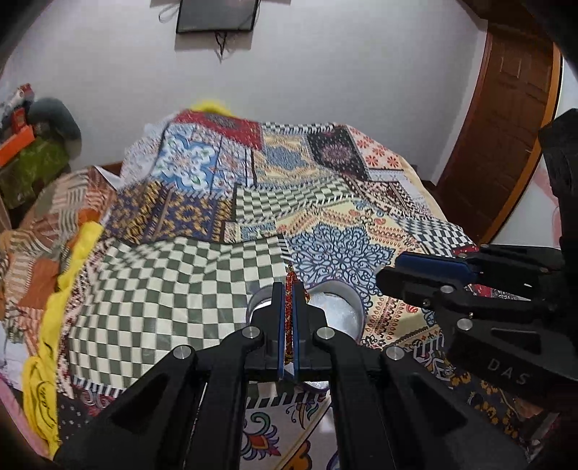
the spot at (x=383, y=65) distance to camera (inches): 41.5
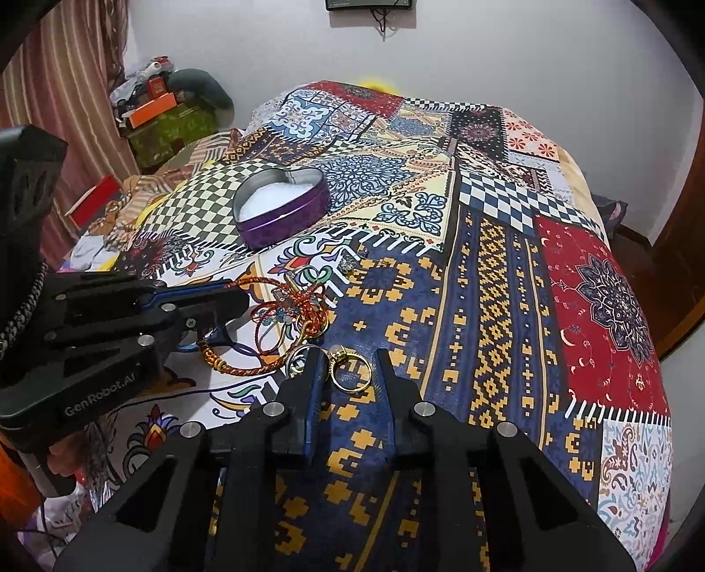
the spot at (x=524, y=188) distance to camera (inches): 9.8
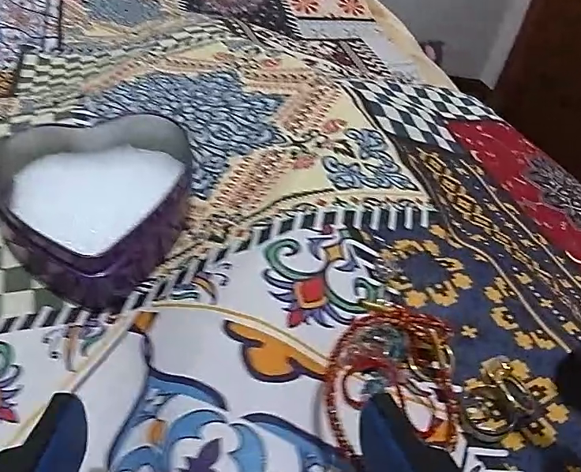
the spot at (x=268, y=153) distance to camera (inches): 10.5
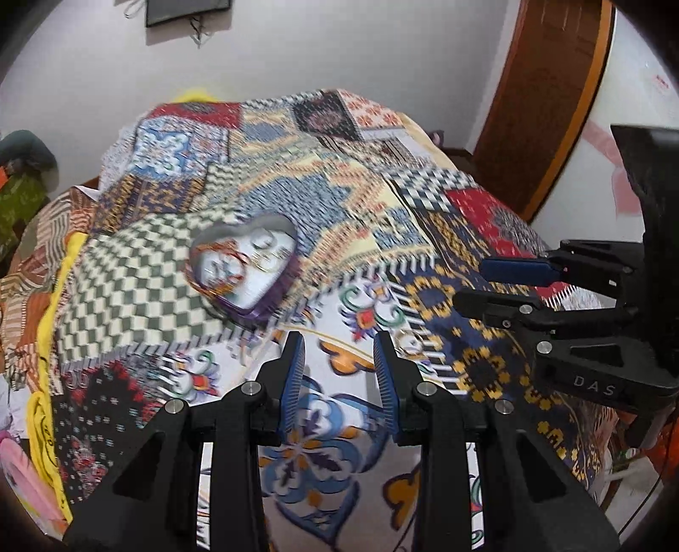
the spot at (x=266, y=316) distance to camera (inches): 8.0
